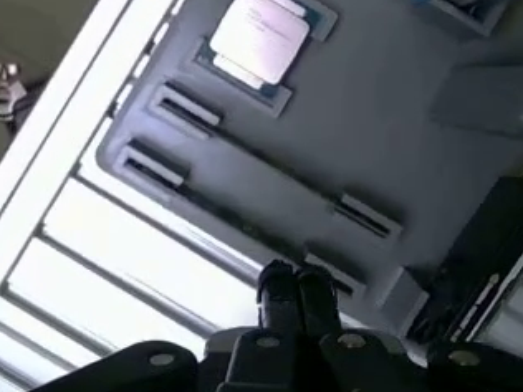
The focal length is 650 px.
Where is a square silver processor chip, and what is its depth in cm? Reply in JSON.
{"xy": [262, 32], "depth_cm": 33.6}
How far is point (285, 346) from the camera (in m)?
0.11
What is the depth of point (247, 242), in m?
0.35
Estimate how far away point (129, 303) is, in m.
0.36
